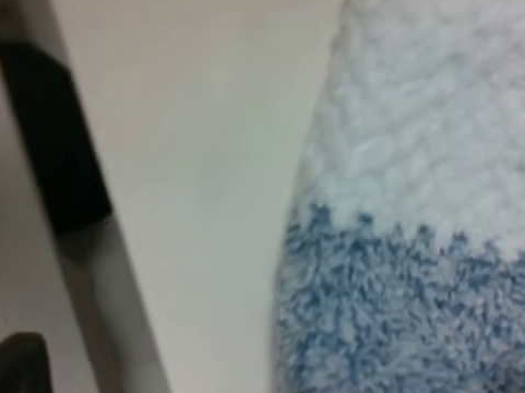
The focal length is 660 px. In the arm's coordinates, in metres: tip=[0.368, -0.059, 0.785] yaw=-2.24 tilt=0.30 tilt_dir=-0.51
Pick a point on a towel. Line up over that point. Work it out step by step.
Towel: at (458, 226)
Spot straight below the gripper: (297, 330)
Error right in the picture ~ 0.036 m
Error up in the picture ~ 0.022 m
Picture right, in the arm's axes = (cos(yaw), sin(yaw)) = (cos(-2.24), sin(-2.24)) = (-0.620, -0.784)
Picture up, in the arm's axes = (-sin(yaw), cos(yaw)) = (0.784, -0.620)
Move = error right * picture right + error up * picture up = 0.036 * (-0.620, -0.784) + 0.022 * (0.784, -0.620) = (-0.005, -0.042) m
Target = tip + move = (0.368, -0.059) + (-0.005, -0.042) = (0.363, -0.101) m
Distance to move = sqrt((-0.005)**2 + (-0.042)**2) = 0.042 m
Lined up before the move (within 0.02 m)? 0.042 >= 0.02, so no
